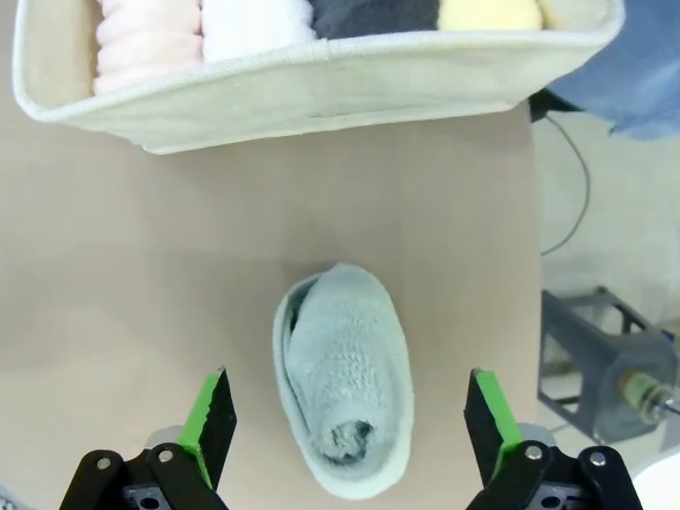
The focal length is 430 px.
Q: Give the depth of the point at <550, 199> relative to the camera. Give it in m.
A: Maybe 1.174 m.
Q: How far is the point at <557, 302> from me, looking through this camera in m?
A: It's 1.178 m away.
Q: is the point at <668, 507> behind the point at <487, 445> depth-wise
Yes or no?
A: Yes.
